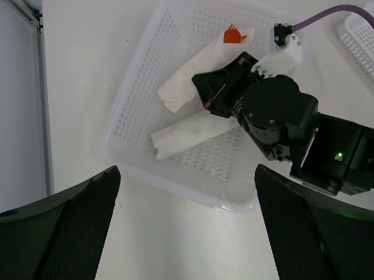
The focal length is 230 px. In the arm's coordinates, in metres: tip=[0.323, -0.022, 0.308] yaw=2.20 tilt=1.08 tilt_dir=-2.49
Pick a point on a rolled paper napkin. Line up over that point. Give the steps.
Rolled paper napkin: at (188, 73)
Going straight down, the gripper lands at: (190, 180)
Gap right in the image ≈ -0.001 m
Gap up in the image ≈ 0.187 m
Image right, in the arm's axes = (cos(yaw), sin(yaw)) = (cos(2.20), sin(2.20)) = (-0.589, 0.808)
Image up, in the arm's axes = (-sin(yaw), cos(yaw)) = (-0.808, -0.589)
Move = gap right * image right + gap up * image up = -0.001 * (-0.589, 0.808) + 0.187 * (-0.808, -0.589) = (-0.151, -0.111) m
Goal = tip + move = (0.323, -0.022) + (-0.151, -0.111) = (0.172, -0.133) m
Length of the move = sqrt((-0.151)^2 + (-0.111)^2) = 0.187 m
Already lined up (within 0.02 m)? 0.187 >= 0.02, so no
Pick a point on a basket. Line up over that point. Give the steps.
Basket: at (139, 87)
Going straight down, the gripper lands at: (190, 180)
Gap right in the image ≈ -0.086 m
Gap up in the image ≈ 0.158 m
Image right, in the arm's axes = (cos(yaw), sin(yaw)) = (cos(2.20), sin(2.20)) = (-0.589, 0.808)
Image up, in the arm's axes = (-sin(yaw), cos(yaw)) = (-0.808, -0.589)
Move = gap right * image right + gap up * image up = -0.086 * (-0.589, 0.808) + 0.158 * (-0.808, -0.589) = (-0.077, -0.163) m
Goal = tip + move = (0.323, -0.022) + (-0.077, -0.163) = (0.246, -0.185) m
Length of the move = sqrt((-0.077)^2 + (-0.163)^2) = 0.180 m
Already lined up (within 0.02 m)? 0.180 >= 0.02, so no
